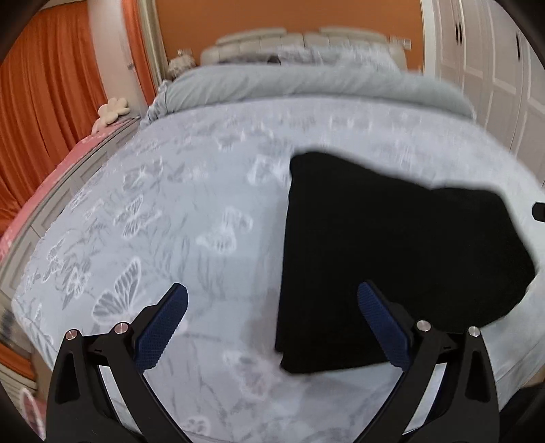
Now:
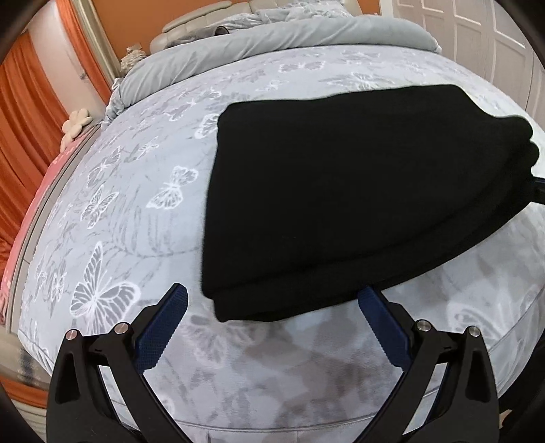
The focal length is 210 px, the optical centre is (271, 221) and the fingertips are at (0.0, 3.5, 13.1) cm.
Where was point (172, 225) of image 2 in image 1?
[226, 270]
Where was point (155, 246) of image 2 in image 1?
[206, 285]
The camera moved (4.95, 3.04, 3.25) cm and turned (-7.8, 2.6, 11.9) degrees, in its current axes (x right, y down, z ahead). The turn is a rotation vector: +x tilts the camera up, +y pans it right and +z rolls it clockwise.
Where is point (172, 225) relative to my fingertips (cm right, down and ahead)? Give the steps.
Same point in image 1: (226, 270)
Lens distortion: too large to triangulate
Depth ~ 20.1 cm
Right of the camera ~ -10.2 cm
Down from the camera ~ 0.4 cm
From the fingertips = (right, down, depth) - fingertips = (-10.2, 0.4, 20.1) - (0.0, 3.5, 13.1) = (-10.2, -3.1, 7.0) cm
Would the fingertips close on that exact spot? no
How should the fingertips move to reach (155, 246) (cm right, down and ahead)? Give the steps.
Same point in image 1: (206, 285)
Lens distortion: too large to triangulate
Depth ~ 19.1 cm
Right of the camera ~ -11.9 cm
Down from the camera ~ 2.5 cm
From the fingertips = (right, down, depth) - fingertips = (-11.9, 2.5, 19.1) - (0.0, 3.5, 13.1) = (-11.9, -1.0, 6.0) cm
Would the fingertips close on that exact spot? no
